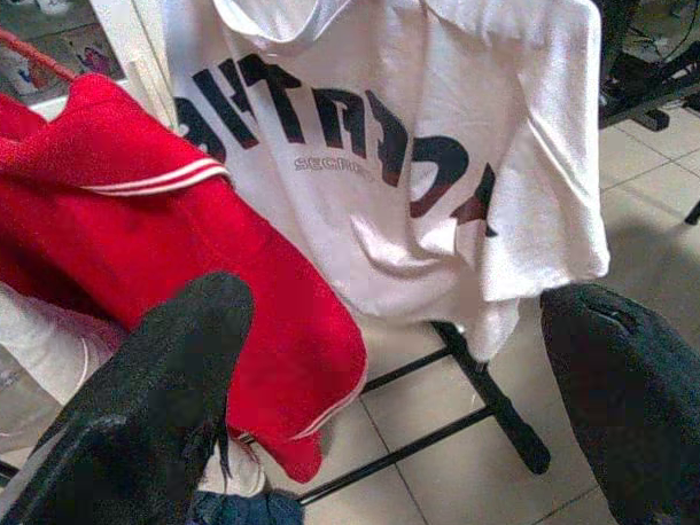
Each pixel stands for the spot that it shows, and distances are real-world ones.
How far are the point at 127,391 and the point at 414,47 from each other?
0.312 meters

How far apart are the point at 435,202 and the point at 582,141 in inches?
5.37

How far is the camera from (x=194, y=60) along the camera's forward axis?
1.316ft

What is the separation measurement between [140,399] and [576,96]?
0.285m

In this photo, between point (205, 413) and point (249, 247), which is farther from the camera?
point (249, 247)

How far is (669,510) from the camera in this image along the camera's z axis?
0.209ft

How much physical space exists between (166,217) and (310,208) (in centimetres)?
26.6

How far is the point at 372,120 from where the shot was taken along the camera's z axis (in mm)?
387

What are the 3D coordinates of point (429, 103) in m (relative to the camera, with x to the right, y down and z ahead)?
(0.059, -0.116, 0.343)

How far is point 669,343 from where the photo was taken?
71 millimetres

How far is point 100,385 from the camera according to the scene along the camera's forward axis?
63 millimetres

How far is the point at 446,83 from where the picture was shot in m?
0.322

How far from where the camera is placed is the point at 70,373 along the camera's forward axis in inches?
9.91

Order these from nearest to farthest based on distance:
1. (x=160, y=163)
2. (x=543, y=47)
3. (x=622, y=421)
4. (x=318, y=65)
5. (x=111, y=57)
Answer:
(x=622, y=421) → (x=160, y=163) → (x=543, y=47) → (x=318, y=65) → (x=111, y=57)

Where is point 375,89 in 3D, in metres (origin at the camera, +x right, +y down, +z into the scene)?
(0.020, -0.132, 0.360)

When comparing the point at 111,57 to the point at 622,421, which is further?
the point at 111,57

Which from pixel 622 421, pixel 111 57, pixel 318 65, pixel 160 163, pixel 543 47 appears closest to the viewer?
pixel 622 421

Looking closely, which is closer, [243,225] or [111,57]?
[243,225]

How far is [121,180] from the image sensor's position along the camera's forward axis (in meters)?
0.210

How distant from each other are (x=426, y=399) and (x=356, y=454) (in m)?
0.165

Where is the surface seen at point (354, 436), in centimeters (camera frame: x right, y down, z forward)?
(0.8, 32.0, 85.9)

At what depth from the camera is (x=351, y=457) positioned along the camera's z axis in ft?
2.746

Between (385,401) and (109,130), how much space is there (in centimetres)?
78.4
